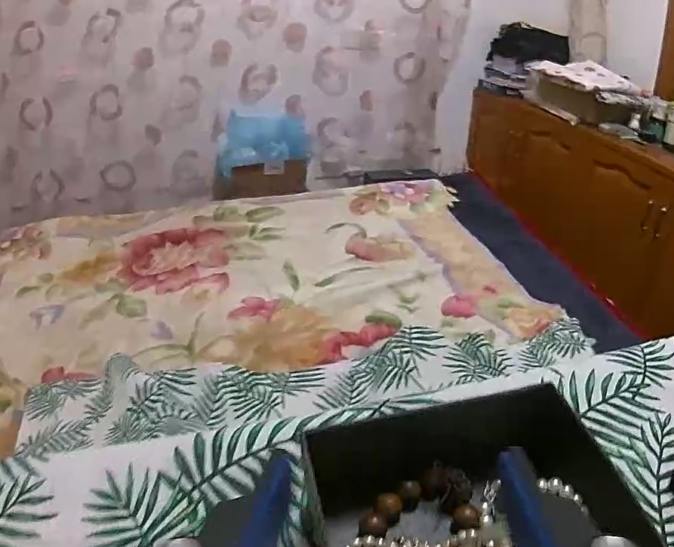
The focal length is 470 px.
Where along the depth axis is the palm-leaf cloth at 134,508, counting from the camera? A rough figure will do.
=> 0.2 m.
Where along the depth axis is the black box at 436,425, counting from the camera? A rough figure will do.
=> 0.2 m.
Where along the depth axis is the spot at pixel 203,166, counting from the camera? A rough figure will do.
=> 1.9 m.
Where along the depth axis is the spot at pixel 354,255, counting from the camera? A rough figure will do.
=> 1.0 m.
